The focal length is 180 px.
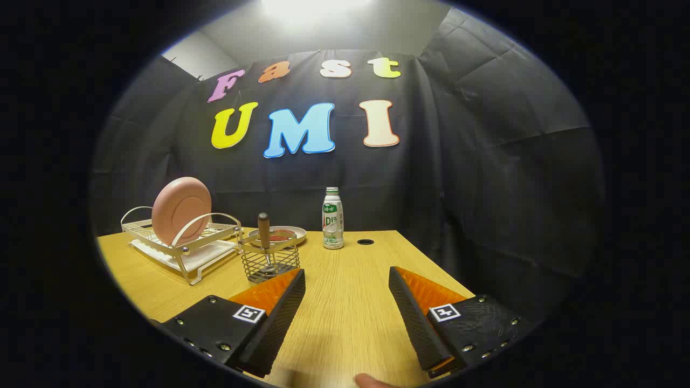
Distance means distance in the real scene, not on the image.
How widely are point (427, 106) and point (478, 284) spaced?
3.112 feet

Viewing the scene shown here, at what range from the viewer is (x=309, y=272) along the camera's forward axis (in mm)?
322

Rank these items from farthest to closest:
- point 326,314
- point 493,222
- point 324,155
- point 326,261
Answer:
point 324,155 > point 493,222 > point 326,261 > point 326,314

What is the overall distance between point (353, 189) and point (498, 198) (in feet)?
1.817

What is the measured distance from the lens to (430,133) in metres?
0.728

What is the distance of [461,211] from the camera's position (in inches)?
23.90

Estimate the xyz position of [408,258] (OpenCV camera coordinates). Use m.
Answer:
(0.137, 0.155, 0.381)

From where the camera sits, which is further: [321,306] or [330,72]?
[330,72]

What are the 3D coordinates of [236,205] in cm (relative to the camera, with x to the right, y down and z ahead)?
(-54.2, 2.4, 71.9)

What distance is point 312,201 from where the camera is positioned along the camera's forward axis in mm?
722

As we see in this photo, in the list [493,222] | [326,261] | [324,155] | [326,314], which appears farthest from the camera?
[324,155]

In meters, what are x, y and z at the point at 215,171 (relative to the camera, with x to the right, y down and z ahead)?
(-0.699, -0.176, 0.714)

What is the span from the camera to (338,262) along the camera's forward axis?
38.2 centimetres

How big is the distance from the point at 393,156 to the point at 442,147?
10.15 inches

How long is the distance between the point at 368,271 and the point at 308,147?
617 millimetres

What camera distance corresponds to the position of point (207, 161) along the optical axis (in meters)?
0.710

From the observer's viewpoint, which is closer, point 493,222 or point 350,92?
point 493,222

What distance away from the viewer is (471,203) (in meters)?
0.544

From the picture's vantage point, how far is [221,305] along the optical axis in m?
0.058

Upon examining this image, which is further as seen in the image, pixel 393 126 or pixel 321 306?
pixel 393 126

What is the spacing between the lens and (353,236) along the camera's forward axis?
63.5cm

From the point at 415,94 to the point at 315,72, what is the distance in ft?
1.888

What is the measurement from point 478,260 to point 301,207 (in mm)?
737
